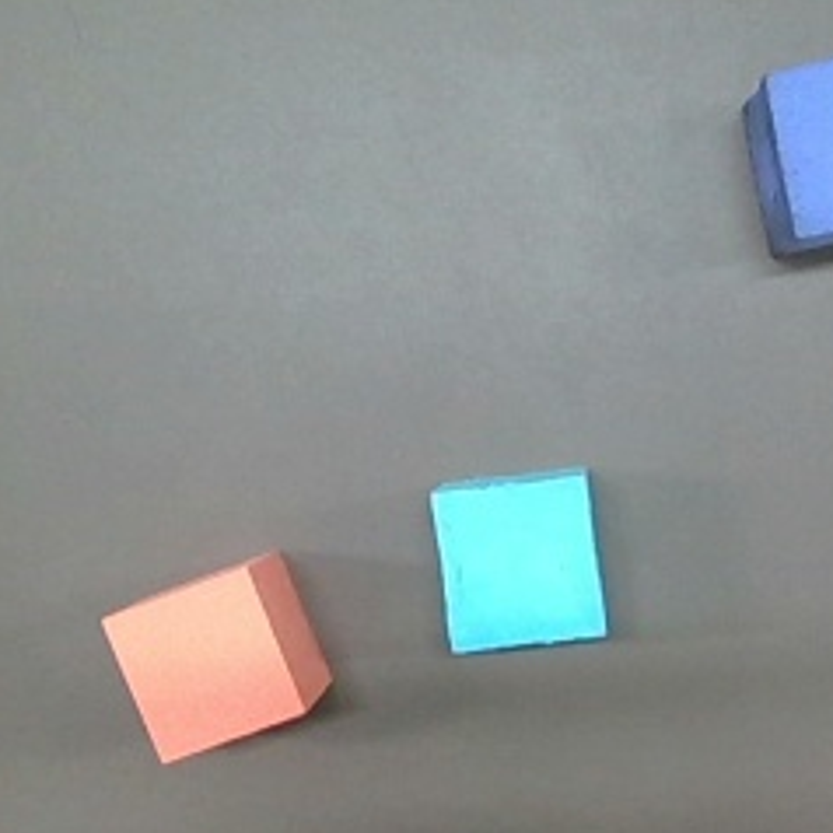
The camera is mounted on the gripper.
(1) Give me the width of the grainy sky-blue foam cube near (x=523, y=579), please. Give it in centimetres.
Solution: 5.7 cm.
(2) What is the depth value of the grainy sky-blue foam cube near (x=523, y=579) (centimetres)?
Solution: 50.1 cm.
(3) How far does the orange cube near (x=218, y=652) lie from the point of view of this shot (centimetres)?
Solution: 50.3 cm.
